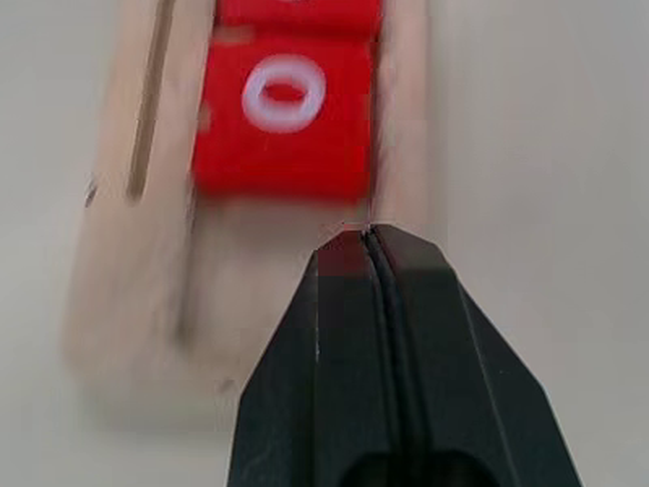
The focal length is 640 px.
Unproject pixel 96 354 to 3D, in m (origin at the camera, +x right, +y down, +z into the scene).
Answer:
(-0.036, 0.018, 0.104)

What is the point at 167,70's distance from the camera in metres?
0.117

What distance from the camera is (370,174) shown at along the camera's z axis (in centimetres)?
11.4

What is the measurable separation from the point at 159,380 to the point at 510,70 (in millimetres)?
92

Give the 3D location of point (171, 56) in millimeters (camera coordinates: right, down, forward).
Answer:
(-29, -35, 118)

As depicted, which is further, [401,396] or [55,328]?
[55,328]

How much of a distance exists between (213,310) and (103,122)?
0.131 ft

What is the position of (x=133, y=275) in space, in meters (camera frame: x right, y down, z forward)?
(-0.031, 0.005, 0.107)

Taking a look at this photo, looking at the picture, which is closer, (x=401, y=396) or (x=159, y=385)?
(x=401, y=396)

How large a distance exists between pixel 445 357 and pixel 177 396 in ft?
0.189

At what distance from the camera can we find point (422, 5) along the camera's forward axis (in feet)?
0.410

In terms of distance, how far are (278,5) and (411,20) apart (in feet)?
0.088

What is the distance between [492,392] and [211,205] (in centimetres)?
6.5

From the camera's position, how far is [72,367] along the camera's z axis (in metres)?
0.108

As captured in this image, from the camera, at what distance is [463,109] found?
12.9 centimetres

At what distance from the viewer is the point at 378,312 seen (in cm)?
7.0

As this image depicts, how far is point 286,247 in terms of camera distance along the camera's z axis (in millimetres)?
112

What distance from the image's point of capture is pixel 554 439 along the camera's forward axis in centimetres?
6.3

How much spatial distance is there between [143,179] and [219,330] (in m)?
0.029

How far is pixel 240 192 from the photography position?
0.111 metres
